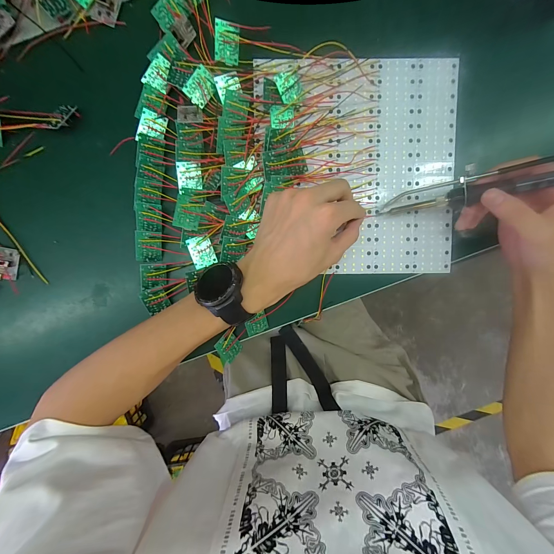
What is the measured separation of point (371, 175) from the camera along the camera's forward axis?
303 millimetres

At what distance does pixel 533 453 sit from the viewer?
30.0 centimetres

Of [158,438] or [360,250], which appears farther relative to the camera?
[158,438]

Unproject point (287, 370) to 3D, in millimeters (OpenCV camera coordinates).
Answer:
(18, 152, 428)

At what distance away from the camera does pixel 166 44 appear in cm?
27.4

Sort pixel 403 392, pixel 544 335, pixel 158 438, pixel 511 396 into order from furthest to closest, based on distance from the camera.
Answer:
pixel 158 438 → pixel 403 392 → pixel 511 396 → pixel 544 335

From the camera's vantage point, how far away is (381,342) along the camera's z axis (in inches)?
18.86

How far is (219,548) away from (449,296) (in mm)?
1158

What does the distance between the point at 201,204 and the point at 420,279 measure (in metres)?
0.981

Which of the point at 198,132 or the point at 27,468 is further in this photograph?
the point at 198,132

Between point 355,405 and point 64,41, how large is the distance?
586 millimetres

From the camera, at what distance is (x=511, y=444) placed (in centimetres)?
32.7

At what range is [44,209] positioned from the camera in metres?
0.310

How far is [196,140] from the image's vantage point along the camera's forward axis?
28.5 cm

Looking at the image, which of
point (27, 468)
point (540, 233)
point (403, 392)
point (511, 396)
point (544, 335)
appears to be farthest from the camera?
point (403, 392)

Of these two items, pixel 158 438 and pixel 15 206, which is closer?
pixel 15 206

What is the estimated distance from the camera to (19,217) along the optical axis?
0.306 m

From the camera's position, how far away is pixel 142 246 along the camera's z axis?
0.290 metres

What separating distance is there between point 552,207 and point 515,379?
0.202 metres

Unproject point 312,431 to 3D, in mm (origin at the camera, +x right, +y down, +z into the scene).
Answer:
(46, 203, 344)

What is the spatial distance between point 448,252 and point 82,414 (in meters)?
0.410

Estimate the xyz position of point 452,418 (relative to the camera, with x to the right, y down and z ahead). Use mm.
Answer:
(746, 601, 1116)

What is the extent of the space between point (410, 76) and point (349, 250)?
206 mm
